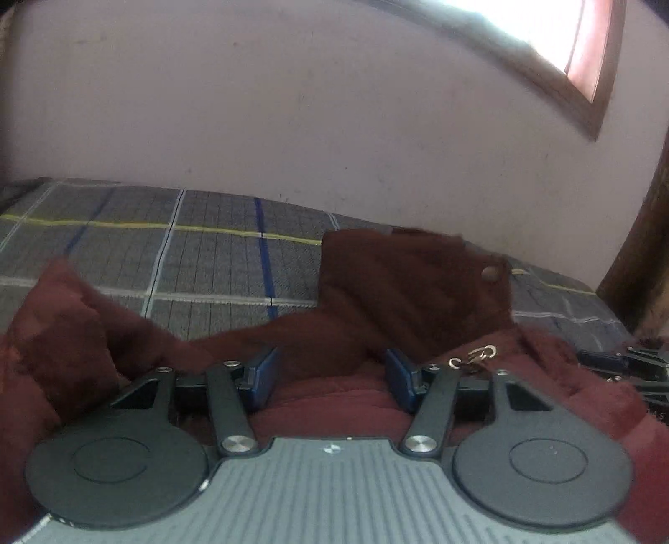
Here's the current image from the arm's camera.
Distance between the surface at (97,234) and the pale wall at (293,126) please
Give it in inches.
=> Roughly 9.7 inches in a straight line.
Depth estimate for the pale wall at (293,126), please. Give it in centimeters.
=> 31.6 centimeters from the camera.
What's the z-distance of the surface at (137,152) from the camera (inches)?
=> 11.7 inches.
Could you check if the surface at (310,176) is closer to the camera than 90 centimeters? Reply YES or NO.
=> YES.
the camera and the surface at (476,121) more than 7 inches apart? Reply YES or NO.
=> YES.
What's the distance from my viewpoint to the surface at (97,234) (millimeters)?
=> 255 millimeters.
